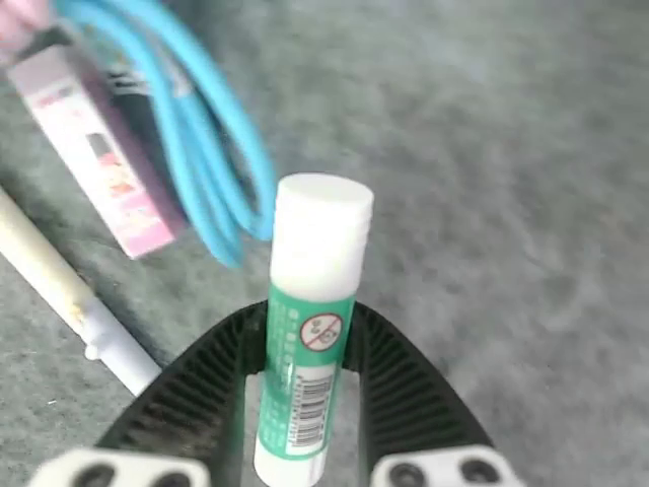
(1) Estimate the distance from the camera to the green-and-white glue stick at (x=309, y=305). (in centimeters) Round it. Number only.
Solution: 11
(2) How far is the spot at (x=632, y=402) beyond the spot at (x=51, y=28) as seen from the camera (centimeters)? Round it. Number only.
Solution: 5
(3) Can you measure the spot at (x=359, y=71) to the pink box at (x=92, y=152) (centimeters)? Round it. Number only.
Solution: 8
